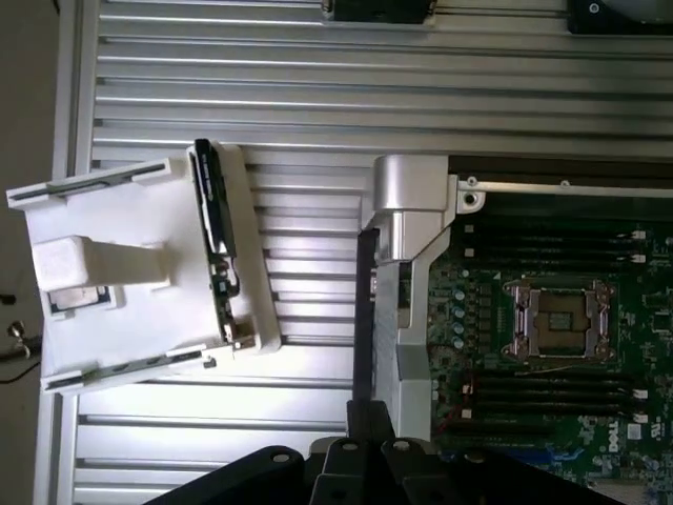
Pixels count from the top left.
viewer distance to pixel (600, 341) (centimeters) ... 36.2
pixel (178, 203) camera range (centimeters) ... 38.0
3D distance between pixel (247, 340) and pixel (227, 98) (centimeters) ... 22.9
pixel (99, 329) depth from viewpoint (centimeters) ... 37.7
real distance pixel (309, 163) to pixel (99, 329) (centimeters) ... 24.8
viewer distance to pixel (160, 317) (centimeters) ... 37.7
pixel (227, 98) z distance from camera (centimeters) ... 39.4
